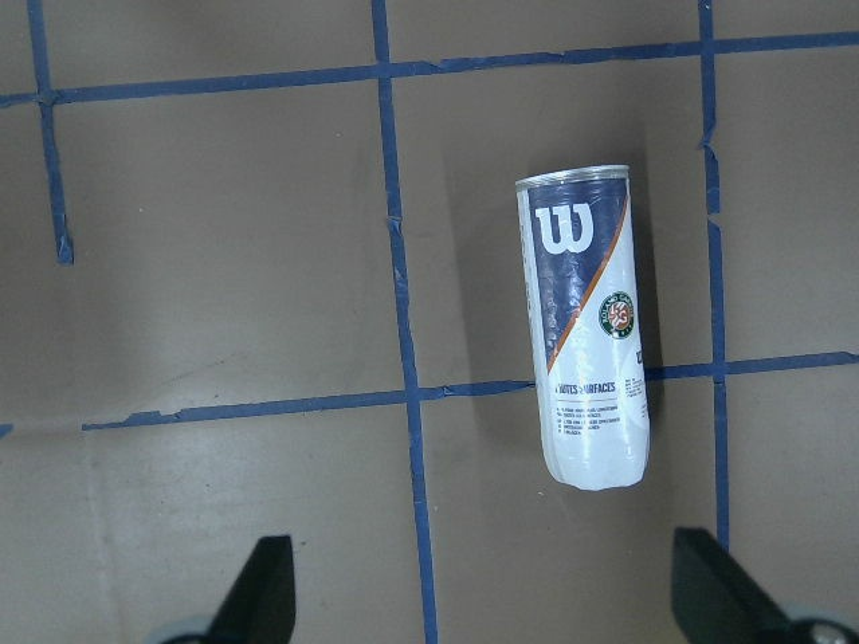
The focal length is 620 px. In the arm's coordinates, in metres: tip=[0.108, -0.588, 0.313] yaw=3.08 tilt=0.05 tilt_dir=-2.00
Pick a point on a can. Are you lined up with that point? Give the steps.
Can: pixel (573, 211)
Where the gripper would land: (441, 381)
Gap right in the picture ≈ 0.084 m
Gap up in the picture ≈ 0.118 m
Picture right, in the arm's axes = (cos(yaw), sin(yaw)) = (cos(3.08), sin(3.08)) = (-0.998, 0.062)
Picture up, in the arm's axes = (-sin(yaw), cos(yaw)) = (-0.062, -0.998)
Move = gap right · picture right + gap up · picture up = 0.084 · (-0.998, 0.062) + 0.118 · (-0.062, -0.998) = (-0.091, -0.113) m
New position = tip + move = (0.108, -0.588) + (-0.091, -0.113) = (0.017, -0.701) m
Length of the move = √((-0.091)² + (-0.113)²) = 0.145 m
Lined up (within 0.02 m)? 0.145 ≥ 0.02, so no
